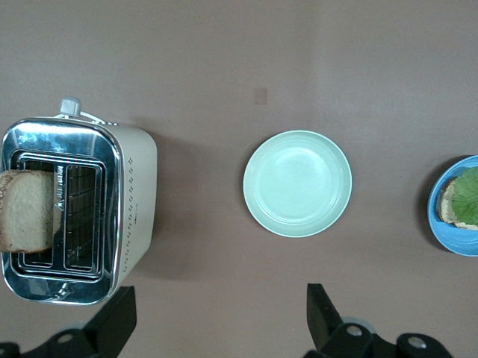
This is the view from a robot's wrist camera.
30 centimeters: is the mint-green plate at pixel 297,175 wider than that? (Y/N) N.
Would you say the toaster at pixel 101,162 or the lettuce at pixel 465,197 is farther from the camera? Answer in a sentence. The lettuce sits farther back.
